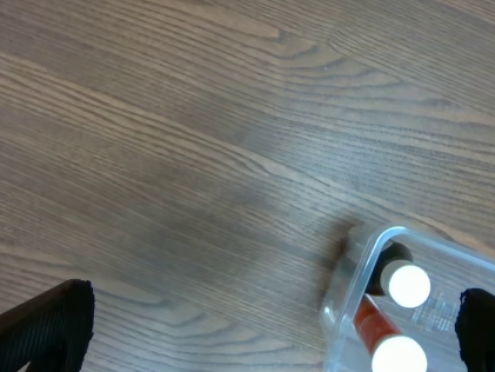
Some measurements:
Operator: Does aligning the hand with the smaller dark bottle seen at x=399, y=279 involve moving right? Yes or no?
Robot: Yes.
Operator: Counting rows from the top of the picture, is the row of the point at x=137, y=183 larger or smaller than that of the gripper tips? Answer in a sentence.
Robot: The row number is smaller for the point at x=137, y=183.
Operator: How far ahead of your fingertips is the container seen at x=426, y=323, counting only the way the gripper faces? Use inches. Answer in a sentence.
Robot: In the pointing direction, the distance still to close between the jaws and the container seen at x=426, y=323 is 8.0 in.
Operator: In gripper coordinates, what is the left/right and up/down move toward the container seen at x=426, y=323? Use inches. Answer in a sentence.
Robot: It's 6.0 in right and 9.3 in down in the gripper's frame.
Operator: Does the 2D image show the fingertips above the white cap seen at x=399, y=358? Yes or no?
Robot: Yes.
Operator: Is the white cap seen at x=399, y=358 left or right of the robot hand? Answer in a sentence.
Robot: For alignment with the white cap seen at x=399, y=358, the direction of travel is right.
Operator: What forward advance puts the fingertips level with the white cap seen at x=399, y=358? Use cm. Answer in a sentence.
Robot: Counting only the direction the gripper points, the white cap seen at x=399, y=358 is ahead of the jaw tips by 9.0 cm.
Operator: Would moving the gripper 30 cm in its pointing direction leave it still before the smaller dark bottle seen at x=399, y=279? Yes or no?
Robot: No.
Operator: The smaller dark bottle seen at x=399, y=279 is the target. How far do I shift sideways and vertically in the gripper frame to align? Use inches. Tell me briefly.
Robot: Move the gripper 3.4 in right and 4.5 in down.
